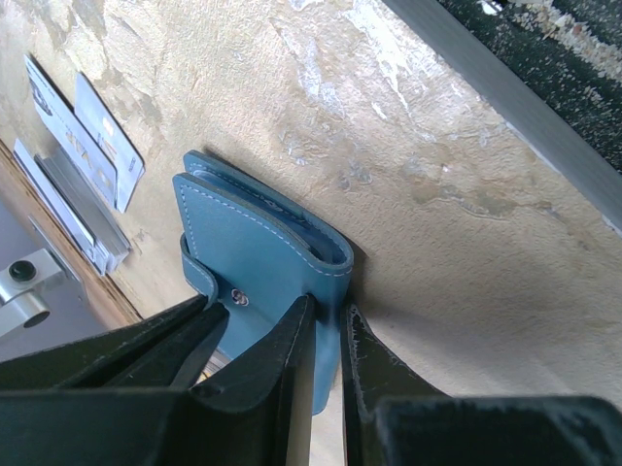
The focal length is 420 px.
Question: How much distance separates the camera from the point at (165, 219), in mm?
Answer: 236 millimeters

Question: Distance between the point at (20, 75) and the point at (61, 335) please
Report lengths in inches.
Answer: 21.3 inches

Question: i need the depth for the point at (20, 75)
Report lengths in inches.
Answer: 11.1 inches

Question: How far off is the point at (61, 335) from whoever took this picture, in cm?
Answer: 70.1 centimeters

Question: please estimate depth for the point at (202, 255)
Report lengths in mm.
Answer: 175 millimeters

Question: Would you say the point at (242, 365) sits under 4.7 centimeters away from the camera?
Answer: No

